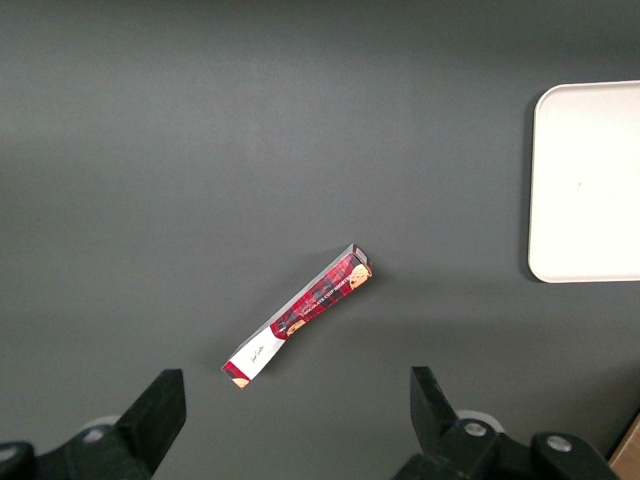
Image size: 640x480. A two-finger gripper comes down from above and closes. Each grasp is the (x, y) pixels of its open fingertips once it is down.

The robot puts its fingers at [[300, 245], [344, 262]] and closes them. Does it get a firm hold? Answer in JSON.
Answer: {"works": false, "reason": "finger_hits_object"}

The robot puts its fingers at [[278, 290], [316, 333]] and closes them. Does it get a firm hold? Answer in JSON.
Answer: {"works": true}

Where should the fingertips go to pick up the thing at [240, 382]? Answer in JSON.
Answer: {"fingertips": [[281, 300], [307, 327]]}

